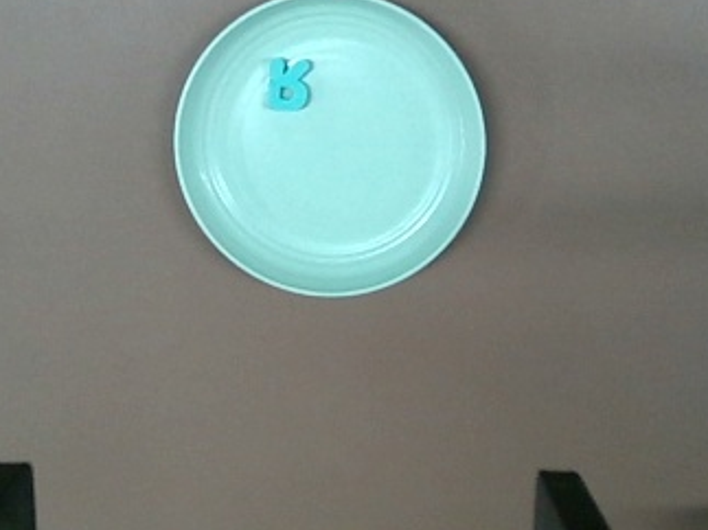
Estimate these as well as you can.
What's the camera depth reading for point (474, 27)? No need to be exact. 54 cm
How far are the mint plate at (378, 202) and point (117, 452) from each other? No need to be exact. 27 cm
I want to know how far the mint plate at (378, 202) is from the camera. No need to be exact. 57 cm
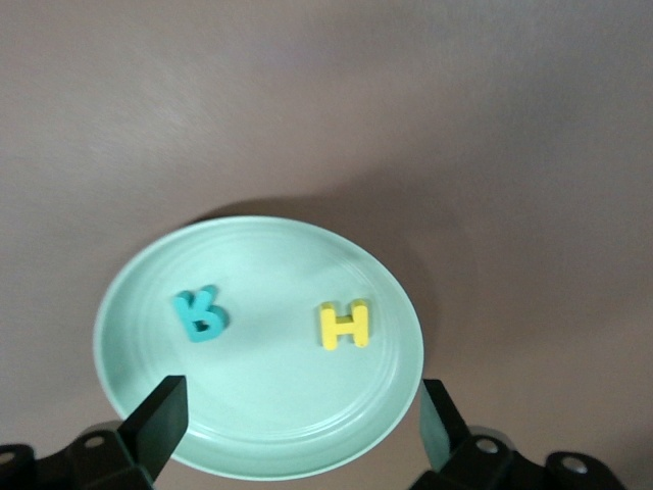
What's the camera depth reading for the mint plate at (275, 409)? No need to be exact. 28 cm
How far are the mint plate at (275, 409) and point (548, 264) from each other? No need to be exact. 21 cm
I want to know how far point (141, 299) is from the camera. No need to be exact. 24 cm
